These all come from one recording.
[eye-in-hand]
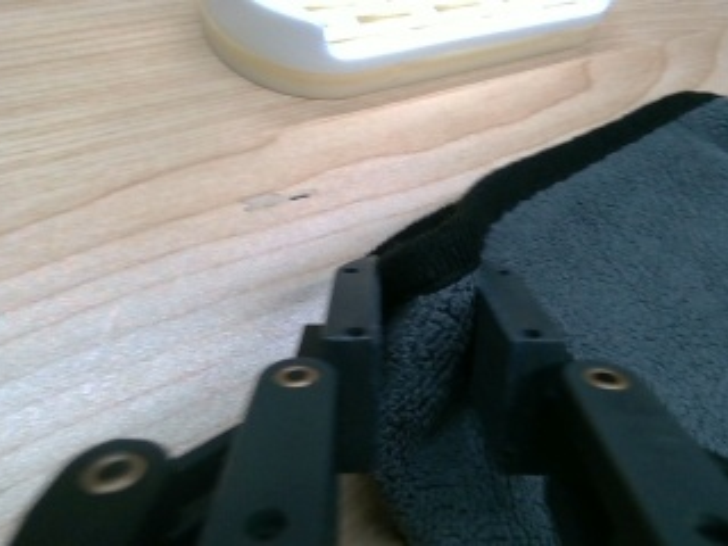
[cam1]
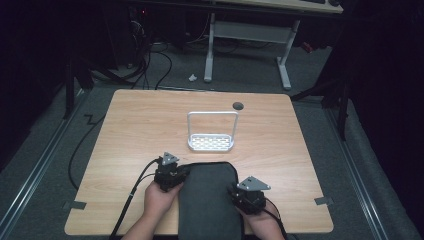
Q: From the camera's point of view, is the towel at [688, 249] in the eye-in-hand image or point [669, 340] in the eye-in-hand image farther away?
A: Looks like the towel at [688, 249] in the eye-in-hand image.
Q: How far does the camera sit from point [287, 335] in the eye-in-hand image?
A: Estimated at 11.0 cm.
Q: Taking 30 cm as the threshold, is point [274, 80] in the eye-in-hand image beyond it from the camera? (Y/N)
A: N
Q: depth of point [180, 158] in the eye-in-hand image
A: 12.9 cm or so.
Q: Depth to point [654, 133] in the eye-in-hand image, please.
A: It's roughly 16.3 cm from the lens.
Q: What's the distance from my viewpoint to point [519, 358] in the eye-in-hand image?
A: 7.3 cm or so.
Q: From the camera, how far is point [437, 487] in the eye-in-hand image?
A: It's roughly 8.3 cm from the lens.
